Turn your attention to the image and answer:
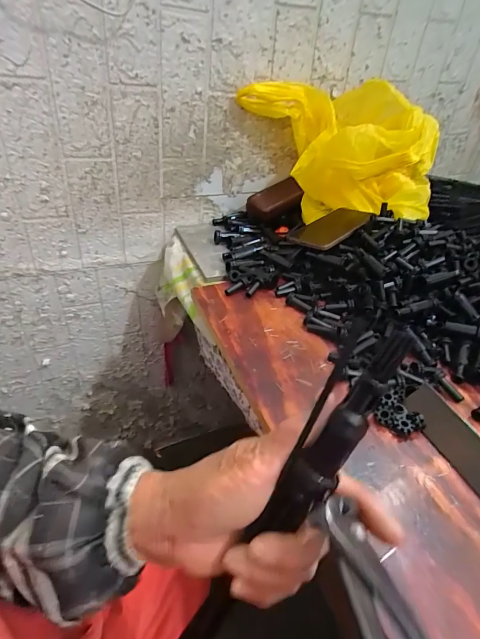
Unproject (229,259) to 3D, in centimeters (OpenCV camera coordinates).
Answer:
(-1.8, -10.0, 60.3)

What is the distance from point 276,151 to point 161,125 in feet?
0.717

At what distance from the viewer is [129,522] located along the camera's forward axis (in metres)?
0.215

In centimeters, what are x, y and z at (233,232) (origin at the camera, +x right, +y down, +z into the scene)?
(-1.3, -16.6, 69.5)

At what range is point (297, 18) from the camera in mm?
570

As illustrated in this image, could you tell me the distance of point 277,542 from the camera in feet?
0.637

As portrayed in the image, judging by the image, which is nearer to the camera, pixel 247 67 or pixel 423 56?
pixel 247 67

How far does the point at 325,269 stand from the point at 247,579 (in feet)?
1.438

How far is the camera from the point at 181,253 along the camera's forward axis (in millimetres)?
660

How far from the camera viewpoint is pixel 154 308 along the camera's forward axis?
83.0 centimetres

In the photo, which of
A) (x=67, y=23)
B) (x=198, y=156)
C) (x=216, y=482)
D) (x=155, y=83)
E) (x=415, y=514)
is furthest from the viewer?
(x=198, y=156)

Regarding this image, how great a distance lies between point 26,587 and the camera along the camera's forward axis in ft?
0.693

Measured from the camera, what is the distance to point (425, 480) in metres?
0.329

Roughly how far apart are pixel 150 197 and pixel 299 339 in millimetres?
404

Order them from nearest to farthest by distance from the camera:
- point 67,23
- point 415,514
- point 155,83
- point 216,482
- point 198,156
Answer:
point 216,482, point 415,514, point 67,23, point 155,83, point 198,156

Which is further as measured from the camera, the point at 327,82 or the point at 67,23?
the point at 327,82

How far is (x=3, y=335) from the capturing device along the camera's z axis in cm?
72.3

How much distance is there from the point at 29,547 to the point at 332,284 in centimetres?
45.7

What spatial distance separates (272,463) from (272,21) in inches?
25.61

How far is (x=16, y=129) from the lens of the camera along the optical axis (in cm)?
54.1

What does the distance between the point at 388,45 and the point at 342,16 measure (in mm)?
112

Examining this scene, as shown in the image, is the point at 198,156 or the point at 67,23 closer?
the point at 67,23

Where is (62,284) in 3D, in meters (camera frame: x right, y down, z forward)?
(-0.344, -0.069, 0.707)
